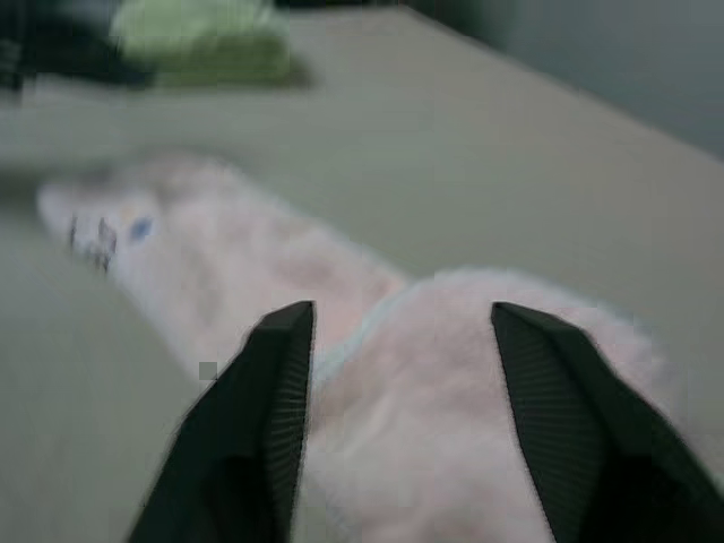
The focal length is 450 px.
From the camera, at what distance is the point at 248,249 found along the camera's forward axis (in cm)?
26.0

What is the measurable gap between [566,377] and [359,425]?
12.5 cm

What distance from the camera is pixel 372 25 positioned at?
0.801m

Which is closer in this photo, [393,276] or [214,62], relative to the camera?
[393,276]

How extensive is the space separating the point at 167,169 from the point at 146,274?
10.5cm

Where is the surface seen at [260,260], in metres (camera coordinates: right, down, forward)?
(-0.055, -0.006, 0.255)

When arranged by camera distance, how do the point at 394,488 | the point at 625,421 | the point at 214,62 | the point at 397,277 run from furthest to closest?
1. the point at 214,62
2. the point at 397,277
3. the point at 394,488
4. the point at 625,421

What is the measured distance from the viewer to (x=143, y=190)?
0.292 m

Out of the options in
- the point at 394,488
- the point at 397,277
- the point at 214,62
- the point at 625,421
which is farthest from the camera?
the point at 214,62

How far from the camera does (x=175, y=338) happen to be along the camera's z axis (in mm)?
217

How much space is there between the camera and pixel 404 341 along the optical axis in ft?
0.688

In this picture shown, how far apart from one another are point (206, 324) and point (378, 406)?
96 millimetres

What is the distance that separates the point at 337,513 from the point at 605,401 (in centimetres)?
12.4

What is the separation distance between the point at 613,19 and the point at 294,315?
0.951 meters

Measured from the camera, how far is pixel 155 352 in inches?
8.29

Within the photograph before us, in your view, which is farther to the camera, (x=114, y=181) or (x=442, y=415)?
(x=114, y=181)

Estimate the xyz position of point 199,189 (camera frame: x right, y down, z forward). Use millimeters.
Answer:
(-106, -56, 300)

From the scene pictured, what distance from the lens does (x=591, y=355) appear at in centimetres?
7.4

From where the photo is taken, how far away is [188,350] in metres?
0.212

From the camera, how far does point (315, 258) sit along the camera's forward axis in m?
0.258

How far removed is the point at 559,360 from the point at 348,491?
0.385ft

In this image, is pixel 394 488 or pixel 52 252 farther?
pixel 52 252

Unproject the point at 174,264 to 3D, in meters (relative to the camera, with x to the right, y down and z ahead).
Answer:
(-0.102, -0.004, 0.249)
